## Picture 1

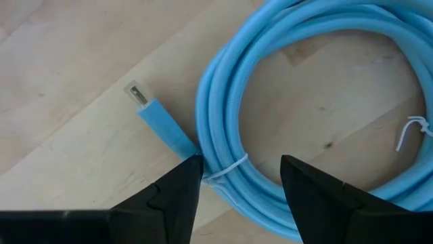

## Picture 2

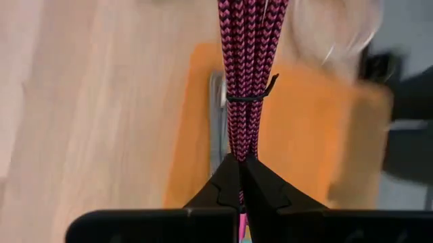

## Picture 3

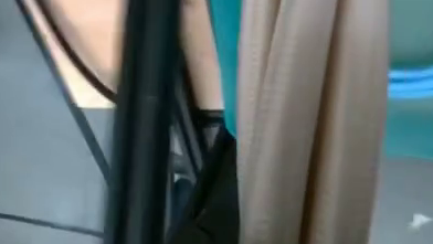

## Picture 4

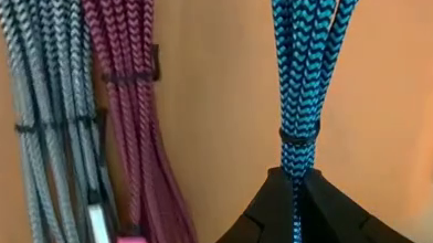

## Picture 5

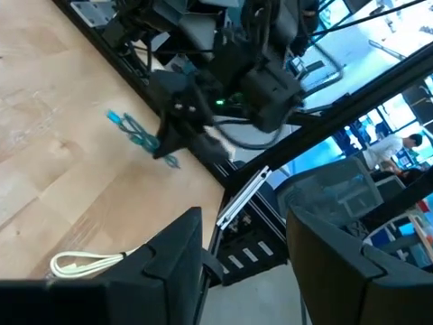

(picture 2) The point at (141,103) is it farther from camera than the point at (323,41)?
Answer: no
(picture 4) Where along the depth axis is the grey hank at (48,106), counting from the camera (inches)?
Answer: 5.0 inches
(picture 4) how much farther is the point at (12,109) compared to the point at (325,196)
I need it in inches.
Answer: 1.9 inches
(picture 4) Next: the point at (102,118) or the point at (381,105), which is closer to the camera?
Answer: the point at (102,118)
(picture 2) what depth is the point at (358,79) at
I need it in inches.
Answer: 13.1 inches
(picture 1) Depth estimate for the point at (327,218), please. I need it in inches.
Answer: 2.7 inches
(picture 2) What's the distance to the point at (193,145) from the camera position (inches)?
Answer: 10.7 inches
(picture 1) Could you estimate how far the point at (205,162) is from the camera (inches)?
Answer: 4.0 inches
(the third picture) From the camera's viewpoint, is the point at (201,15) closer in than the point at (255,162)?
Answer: no
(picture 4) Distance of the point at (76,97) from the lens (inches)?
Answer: 5.1 inches
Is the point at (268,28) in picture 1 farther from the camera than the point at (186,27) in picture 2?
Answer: no
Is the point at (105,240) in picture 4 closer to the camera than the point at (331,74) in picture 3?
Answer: no
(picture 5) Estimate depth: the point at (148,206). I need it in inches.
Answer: 16.6 inches
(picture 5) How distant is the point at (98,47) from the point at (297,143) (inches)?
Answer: 15.9 inches
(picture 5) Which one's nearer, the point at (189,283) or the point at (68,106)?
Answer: the point at (189,283)
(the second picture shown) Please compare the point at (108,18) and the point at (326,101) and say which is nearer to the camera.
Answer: the point at (108,18)
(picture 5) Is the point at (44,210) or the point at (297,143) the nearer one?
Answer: the point at (44,210)
